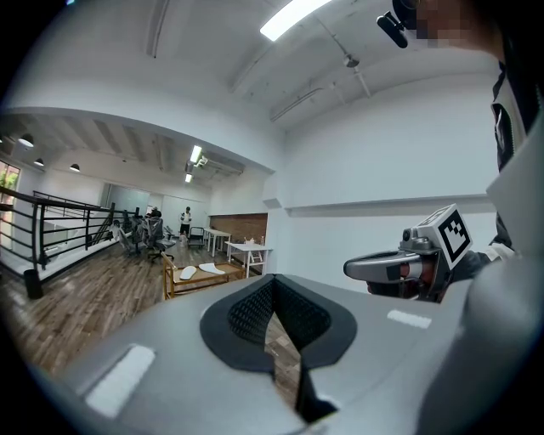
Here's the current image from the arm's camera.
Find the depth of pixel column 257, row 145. Around 2.02m
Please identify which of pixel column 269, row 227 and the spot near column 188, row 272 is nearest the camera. The spot near column 188, row 272
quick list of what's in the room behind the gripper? There are office chairs, white tables, a low wooden table with white items on it, a black railing and a few people.
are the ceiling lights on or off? The ceiling lights are on.
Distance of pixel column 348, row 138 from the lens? Around 1.46m
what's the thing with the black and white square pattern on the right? a handheld gripper with a fiducial marker
